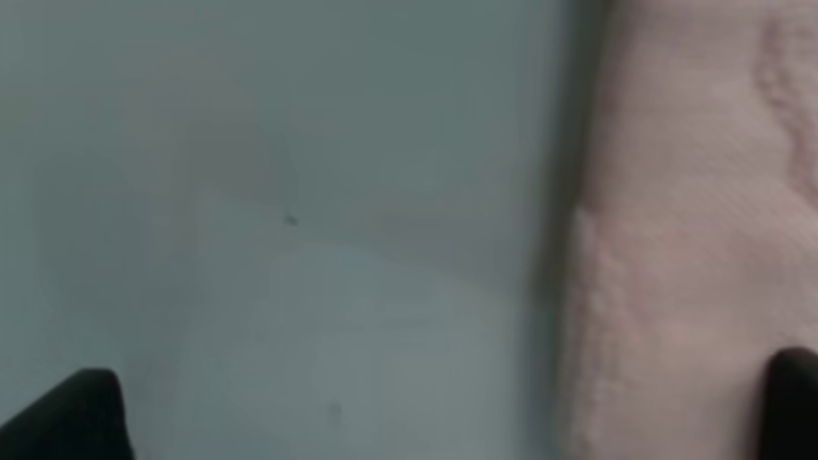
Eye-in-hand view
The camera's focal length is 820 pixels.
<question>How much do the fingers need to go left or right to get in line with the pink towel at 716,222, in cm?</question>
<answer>Right 3.5 centimeters.</answer>
